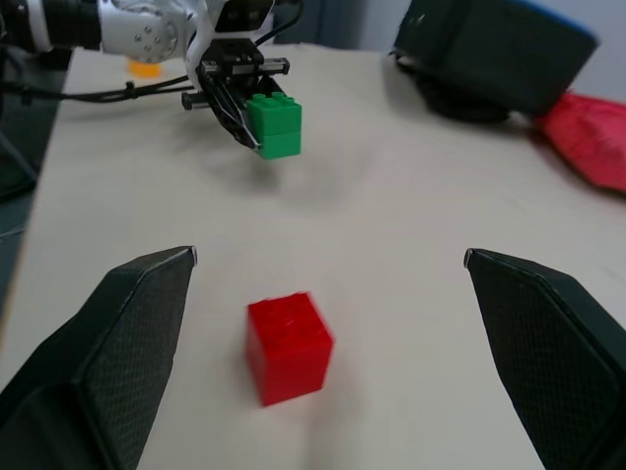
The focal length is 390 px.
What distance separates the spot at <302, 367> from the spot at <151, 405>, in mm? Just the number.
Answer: 104
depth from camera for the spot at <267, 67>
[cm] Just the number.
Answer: 32.4
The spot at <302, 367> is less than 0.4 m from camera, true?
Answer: yes
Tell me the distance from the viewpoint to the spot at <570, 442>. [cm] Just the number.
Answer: 6.3
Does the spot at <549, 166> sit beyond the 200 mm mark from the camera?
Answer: yes
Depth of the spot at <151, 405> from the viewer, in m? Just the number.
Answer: 0.072
